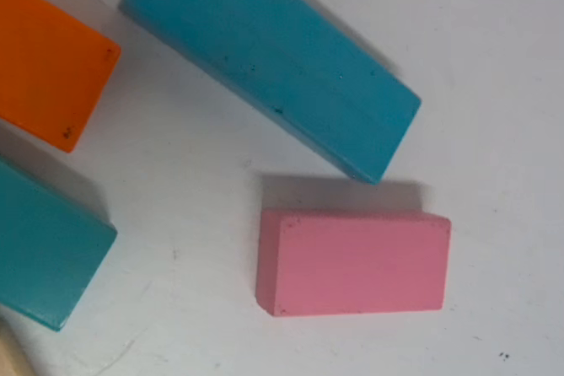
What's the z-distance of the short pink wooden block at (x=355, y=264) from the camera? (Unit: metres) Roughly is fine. Maybe 0.17 metres.
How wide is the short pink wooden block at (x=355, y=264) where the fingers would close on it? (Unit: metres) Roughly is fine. I'd estimate 0.03 metres.
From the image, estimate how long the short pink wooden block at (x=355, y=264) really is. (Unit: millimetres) I'd guess 61 millimetres.
